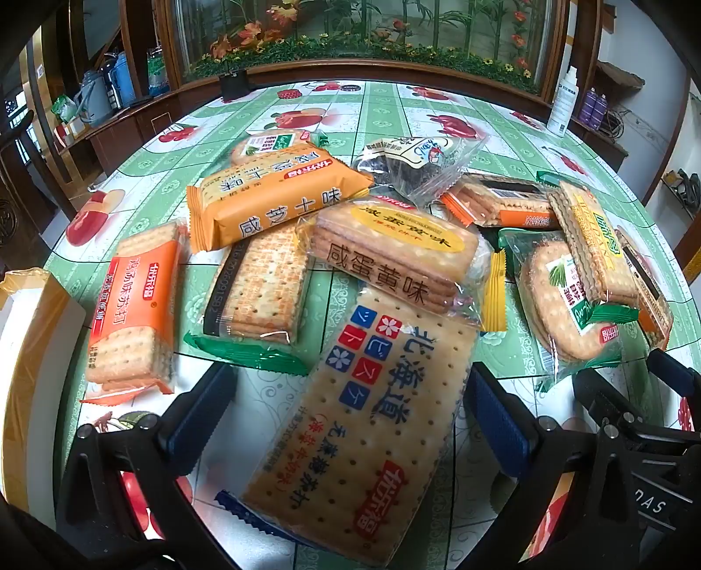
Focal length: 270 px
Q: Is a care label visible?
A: no
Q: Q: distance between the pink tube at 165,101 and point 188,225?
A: not in view
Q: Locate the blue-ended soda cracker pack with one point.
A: 364,439
